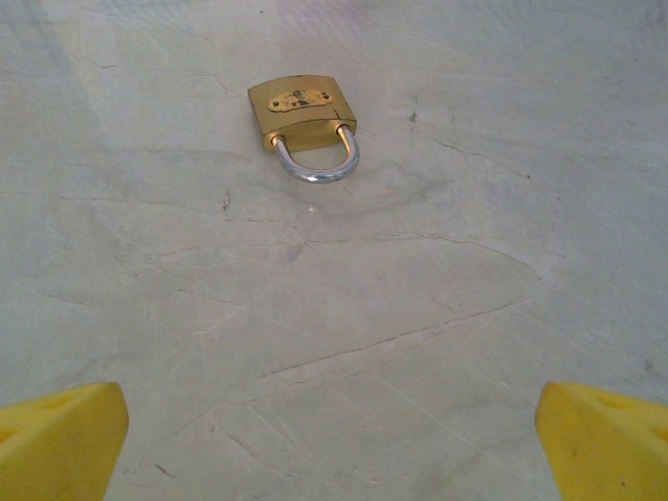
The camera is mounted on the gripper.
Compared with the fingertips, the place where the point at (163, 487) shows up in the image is lower.
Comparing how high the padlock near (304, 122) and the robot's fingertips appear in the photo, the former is higher.
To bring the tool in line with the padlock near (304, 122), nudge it left.
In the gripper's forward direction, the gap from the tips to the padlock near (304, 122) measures 14 centimetres.
